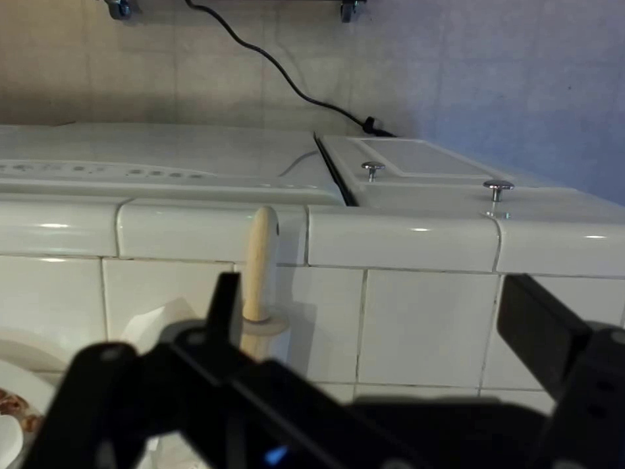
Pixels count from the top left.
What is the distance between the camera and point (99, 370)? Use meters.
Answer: Along the camera's viewing axis, point (99, 370) is 0.100 m out.
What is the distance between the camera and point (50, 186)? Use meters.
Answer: Along the camera's viewing axis, point (50, 186) is 0.451 m out.
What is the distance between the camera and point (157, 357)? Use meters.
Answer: Along the camera's viewing axis, point (157, 357) is 0.114 m out.
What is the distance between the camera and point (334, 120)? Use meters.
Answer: Along the camera's viewing axis, point (334, 120) is 1.309 m out.
